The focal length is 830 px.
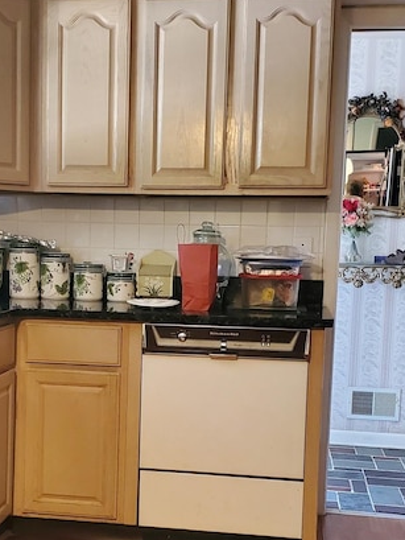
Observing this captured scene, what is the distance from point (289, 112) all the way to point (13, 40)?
110 cm

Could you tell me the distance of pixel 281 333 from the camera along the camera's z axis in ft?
9.45

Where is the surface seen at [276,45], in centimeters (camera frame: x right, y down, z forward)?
(27, -82, 320)

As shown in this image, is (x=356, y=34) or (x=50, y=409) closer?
(x=50, y=409)

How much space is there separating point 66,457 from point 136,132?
128cm

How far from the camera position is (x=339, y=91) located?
342 cm

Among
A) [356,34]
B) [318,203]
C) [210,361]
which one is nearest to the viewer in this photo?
[210,361]

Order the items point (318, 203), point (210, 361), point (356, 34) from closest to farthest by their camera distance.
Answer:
point (210, 361) < point (318, 203) < point (356, 34)

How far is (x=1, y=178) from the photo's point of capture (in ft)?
10.7

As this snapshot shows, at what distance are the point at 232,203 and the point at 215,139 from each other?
1.19 ft

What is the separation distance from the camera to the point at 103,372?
2985 mm

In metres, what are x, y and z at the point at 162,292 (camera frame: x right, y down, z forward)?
(-0.16, 0.09, 3.33)

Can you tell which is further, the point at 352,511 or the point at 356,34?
the point at 356,34

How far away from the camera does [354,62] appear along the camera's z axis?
15.8ft

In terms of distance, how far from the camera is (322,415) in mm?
3354

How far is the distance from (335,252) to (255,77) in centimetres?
79

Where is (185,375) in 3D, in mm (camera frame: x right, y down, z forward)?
(-61, 378, 2939)

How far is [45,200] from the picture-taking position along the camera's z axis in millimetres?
3610

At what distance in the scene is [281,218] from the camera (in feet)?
11.5

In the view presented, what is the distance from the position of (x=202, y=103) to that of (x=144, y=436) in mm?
1280

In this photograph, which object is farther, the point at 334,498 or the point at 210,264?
the point at 334,498

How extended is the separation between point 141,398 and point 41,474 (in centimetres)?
49

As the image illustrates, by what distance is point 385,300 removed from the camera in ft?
15.7
